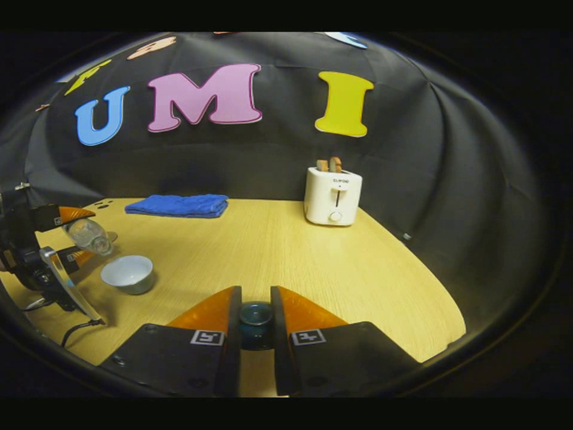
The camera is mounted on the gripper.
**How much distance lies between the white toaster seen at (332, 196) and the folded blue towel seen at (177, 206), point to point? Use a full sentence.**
From the white toaster seen at (332, 196) to the folded blue towel seen at (177, 206) it is 43.6 cm.

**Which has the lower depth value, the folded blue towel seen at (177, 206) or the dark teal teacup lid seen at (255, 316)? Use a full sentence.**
Looking at the folded blue towel seen at (177, 206) and the dark teal teacup lid seen at (255, 316), the camera sits closer to the dark teal teacup lid.

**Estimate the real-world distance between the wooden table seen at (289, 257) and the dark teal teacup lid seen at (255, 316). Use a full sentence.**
Measured point to point, the wooden table seen at (289, 257) and the dark teal teacup lid seen at (255, 316) are 21.3 cm apart.

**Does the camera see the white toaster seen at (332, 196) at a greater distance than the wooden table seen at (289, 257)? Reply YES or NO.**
YES

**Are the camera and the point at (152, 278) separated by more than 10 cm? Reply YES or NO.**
YES

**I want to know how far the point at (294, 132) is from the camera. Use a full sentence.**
Relative to the camera, the point at (294, 132) sits at a depth of 47.3 cm.

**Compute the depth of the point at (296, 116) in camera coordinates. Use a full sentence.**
In this image, the depth of the point at (296, 116) is roughly 43.8 cm.

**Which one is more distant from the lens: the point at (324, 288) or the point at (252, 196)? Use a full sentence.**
Depth comparison of the point at (324, 288) and the point at (252, 196): the farther is the point at (252, 196).

